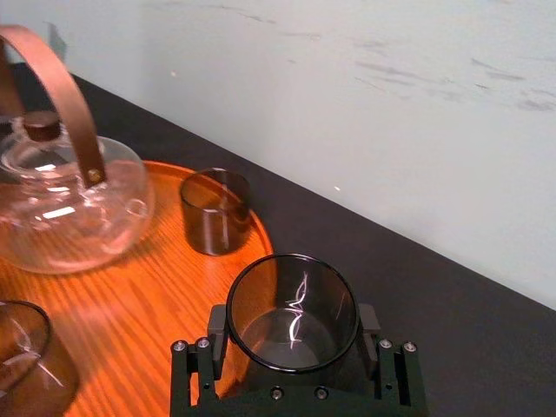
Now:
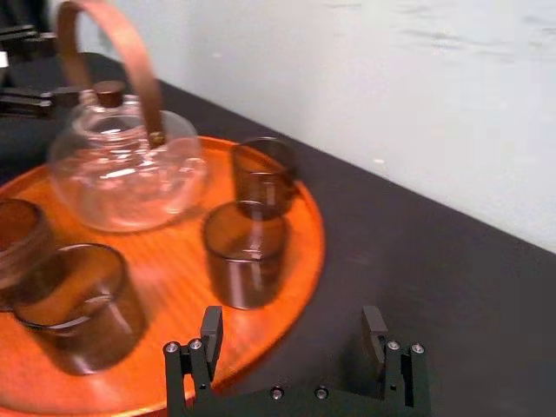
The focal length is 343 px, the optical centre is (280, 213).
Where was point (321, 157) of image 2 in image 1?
[279, 183]
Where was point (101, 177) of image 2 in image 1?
[33, 218]
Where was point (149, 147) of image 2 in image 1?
[86, 186]
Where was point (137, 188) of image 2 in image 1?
[75, 229]
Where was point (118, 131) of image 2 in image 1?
[51, 168]
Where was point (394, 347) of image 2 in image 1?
on the gripper
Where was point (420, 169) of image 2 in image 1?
[377, 198]
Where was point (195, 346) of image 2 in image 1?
on the gripper
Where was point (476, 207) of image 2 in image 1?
[430, 236]
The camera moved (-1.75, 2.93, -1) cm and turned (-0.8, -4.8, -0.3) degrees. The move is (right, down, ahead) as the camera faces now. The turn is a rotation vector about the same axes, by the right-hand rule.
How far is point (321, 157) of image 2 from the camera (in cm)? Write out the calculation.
In image 1: (279, 183)
Lens distortion: small
Corrected for the turn = (279, 183) rotated by (0.8, 4.8, 0.3) degrees = (308, 178)
Parallax in y = 178 - 157 = 21 px
Pixels from centre = 178 - 213 = -35 px
Depth = (focal length · move down - pixels from centre · move ahead) / parallax = (343 · 2.93 - (-35) · (-1)) / 21 = (1004.99 - 35) / 21 = 969.99 / 21 = 46.2 cm
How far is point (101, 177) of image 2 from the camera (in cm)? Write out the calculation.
In image 1: (33, 218)
Lens distortion: small
Corrected for the turn = (33, 218) rotated by (0.8, 4.8, 0.3) degrees = (74, 212)
Parallax in y = 212 - 177 = 35 px
Pixels from centre = 212 - 213 = -1 px
Depth = (focal length · move down - pixels from centre · move ahead) / parallax = (343 · 2.93 - (-1) · (-1)) / 35 = (1004.99 - 1) / 35 = 1003.99 / 35 = 28.7 cm
